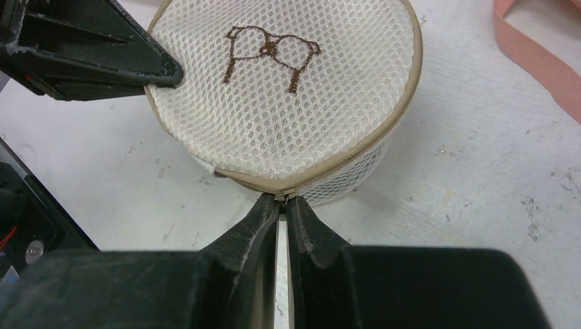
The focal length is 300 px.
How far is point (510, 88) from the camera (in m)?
0.226
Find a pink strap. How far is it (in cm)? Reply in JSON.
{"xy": [549, 70], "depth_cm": 21.3}
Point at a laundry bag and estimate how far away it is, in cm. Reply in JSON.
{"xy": [283, 110], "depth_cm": 15.0}
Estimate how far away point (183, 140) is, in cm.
15.5
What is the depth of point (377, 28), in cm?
15.7
